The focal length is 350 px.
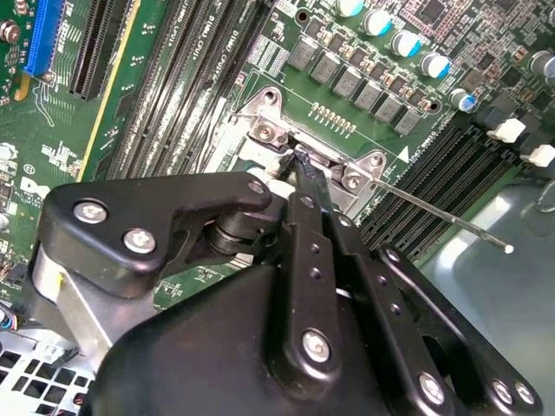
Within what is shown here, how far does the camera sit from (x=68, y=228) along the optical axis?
6.6 cm

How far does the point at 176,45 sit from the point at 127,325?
0.11 meters

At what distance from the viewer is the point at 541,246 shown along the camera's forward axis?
143 millimetres

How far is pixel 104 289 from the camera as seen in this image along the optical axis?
0.227 feet

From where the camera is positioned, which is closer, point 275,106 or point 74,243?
point 74,243

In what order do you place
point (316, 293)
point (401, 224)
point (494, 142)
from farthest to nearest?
point (401, 224)
point (494, 142)
point (316, 293)

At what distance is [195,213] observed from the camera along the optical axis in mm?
94

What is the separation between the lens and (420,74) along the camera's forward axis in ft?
0.46

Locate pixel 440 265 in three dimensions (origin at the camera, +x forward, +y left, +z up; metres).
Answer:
(0.184, -0.088, -0.033)

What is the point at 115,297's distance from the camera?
0.07 m

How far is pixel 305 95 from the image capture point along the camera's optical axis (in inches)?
5.68

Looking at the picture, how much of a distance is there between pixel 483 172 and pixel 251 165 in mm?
109

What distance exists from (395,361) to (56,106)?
0.529ft

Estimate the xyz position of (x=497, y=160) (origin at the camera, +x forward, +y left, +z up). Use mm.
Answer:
(157, -102, 20)

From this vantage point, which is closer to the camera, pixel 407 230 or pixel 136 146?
pixel 136 146

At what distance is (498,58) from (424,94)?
3.0 centimetres

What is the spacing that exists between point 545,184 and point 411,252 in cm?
6.7

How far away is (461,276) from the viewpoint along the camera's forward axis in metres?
0.17

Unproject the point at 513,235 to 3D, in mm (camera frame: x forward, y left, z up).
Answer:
(157, -110, -14)

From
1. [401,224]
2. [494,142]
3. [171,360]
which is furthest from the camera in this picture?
[401,224]

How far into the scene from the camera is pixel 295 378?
0.197ft

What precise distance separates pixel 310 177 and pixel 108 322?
103mm

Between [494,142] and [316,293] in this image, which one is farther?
[494,142]
